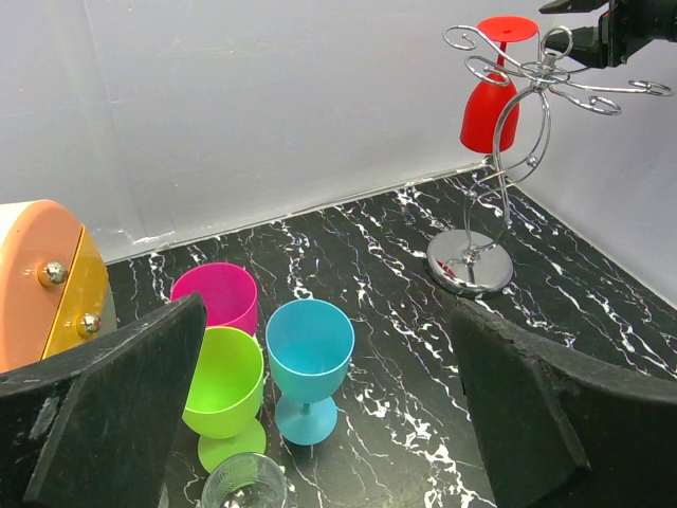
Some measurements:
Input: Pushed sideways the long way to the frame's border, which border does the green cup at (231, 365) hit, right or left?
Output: right
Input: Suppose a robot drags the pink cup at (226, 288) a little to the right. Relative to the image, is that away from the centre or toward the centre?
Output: toward the centre
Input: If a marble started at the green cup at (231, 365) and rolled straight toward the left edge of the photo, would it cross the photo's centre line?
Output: no
